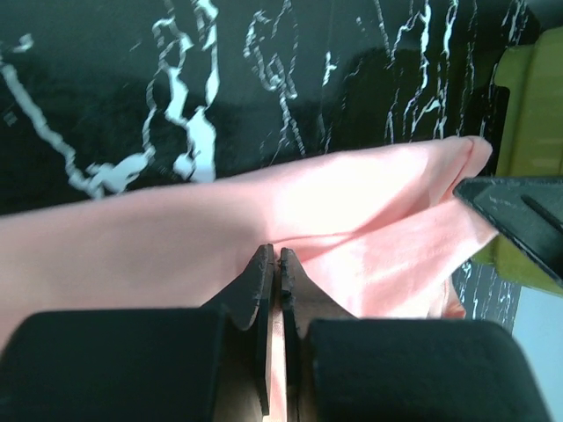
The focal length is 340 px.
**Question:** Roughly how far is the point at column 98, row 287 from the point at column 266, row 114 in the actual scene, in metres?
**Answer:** about 0.096 m

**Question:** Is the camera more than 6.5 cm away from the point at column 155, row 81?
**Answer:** yes

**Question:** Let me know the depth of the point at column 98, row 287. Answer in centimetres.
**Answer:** about 11.1 cm

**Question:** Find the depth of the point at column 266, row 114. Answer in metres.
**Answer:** about 0.153 m

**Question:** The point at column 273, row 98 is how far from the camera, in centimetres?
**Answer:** about 15.4 cm

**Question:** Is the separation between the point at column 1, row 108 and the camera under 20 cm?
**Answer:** yes

